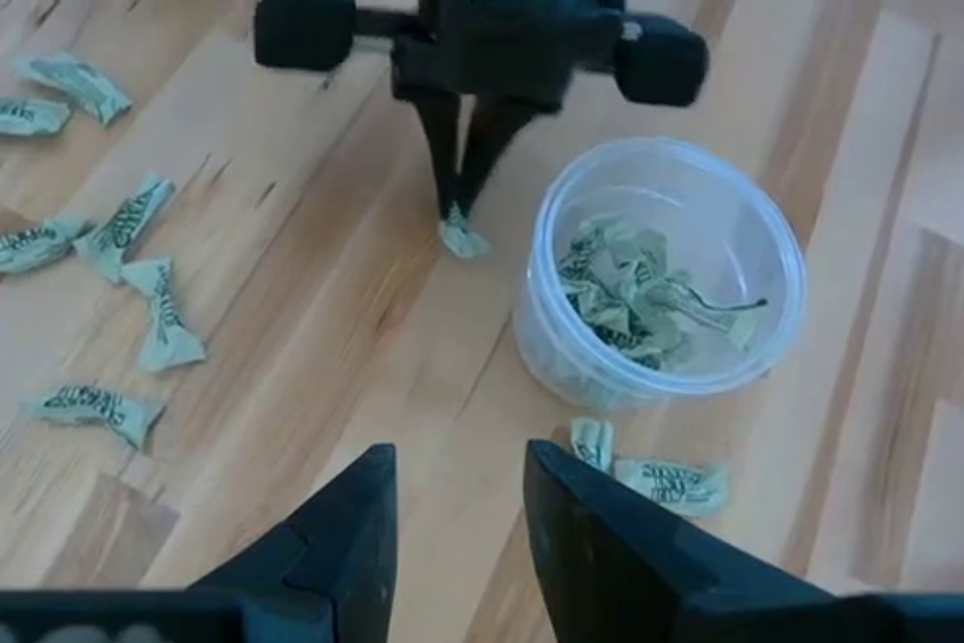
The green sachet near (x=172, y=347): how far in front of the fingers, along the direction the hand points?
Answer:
6.8 inches along the approach axis.
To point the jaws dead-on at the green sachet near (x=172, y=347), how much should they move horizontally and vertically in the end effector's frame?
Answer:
You'd move 4.6 inches to the left and 1.4 inches down.
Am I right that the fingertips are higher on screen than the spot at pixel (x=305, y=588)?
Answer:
Yes.
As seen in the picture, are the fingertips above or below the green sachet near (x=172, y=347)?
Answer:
In the picture, the fingertips are below the green sachet near (x=172, y=347).
